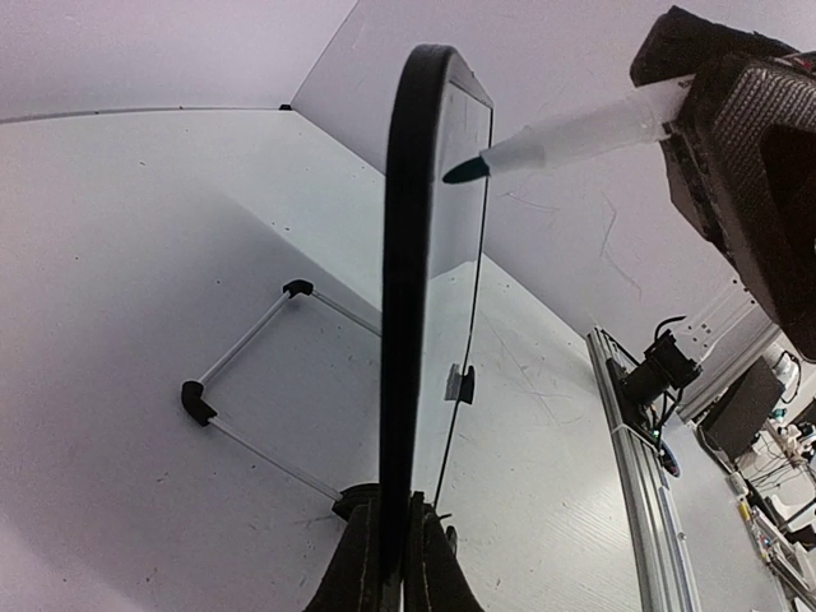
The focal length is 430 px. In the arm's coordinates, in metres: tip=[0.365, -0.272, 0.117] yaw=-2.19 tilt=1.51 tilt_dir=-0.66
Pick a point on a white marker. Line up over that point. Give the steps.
White marker: pixel (561, 134)
Going straight down, the gripper lands: below the picture
Offset right in the picture ≈ -0.023 m
Offset up in the picture ≈ 0.012 m
Picture right, in the arm's axes = (cos(yaw), sin(yaw)) = (cos(-2.19), sin(-2.19)) = (-0.580, -0.814)
Picture up, in the arm's axes = (-sin(yaw), cos(yaw)) = (0.814, -0.580)
Move = offset right × picture right + offset up × picture up = -0.023 × (-0.580, -0.814) + 0.012 × (0.814, -0.580) = (0.023, 0.012) m
Goal = tip + move = (0.365, -0.272) + (0.023, 0.012) = (0.388, -0.260) m
Length of the move = √(0.023² + 0.012²) = 0.026 m
Lined up before moving (within 0.02 m)? 0.026 ≥ 0.02, so no
